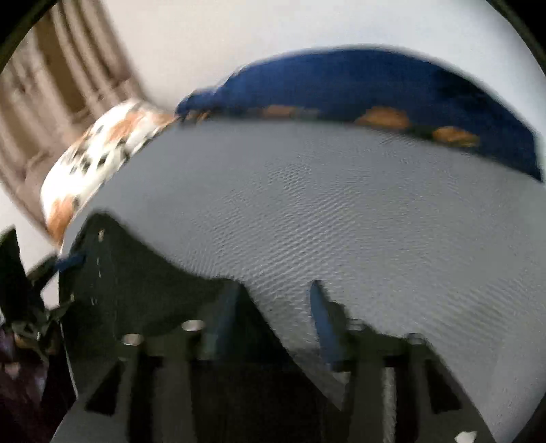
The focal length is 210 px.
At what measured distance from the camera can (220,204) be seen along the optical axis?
25.2cm

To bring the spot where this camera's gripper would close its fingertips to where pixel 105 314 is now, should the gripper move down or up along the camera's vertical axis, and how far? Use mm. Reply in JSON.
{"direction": "down", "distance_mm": 40}

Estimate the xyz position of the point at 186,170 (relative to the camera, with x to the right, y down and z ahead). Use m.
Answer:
(-0.155, -0.110, 0.350)

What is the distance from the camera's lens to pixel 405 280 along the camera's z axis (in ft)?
0.432

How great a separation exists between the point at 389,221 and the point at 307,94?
0.733 feet

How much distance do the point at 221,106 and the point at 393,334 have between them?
495 mm

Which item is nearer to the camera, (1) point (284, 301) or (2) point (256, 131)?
(1) point (284, 301)

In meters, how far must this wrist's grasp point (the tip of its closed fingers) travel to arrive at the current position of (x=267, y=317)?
0.036

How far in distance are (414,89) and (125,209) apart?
529 millimetres

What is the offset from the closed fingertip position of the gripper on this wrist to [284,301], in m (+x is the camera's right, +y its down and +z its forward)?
(0.009, 0.018, 0.025)

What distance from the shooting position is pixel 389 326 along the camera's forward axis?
0.117 meters

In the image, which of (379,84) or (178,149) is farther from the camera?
(178,149)

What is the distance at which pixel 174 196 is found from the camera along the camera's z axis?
304 millimetres

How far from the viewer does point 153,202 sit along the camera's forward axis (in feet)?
1.051

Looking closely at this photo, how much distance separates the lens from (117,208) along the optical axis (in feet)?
1.243

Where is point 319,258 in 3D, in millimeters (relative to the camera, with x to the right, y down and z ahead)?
(40, 23, 168)

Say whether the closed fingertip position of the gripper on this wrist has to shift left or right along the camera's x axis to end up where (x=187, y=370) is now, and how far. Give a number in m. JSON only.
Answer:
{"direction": "left", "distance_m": 0.029}

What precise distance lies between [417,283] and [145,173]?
55.2 centimetres

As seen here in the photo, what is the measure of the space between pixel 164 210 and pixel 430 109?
39.3 centimetres

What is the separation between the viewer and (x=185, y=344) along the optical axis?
0.222 feet

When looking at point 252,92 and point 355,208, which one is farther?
point 252,92

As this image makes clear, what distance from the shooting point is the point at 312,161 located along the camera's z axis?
0.248 metres

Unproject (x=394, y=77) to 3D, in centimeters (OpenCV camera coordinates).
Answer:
(15.6, -19.2, 17.6)

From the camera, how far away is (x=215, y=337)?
0.075 meters

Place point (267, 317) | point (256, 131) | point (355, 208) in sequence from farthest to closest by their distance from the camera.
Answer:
point (256, 131), point (355, 208), point (267, 317)

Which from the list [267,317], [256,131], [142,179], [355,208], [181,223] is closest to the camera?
[267,317]

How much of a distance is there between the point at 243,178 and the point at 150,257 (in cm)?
15.4
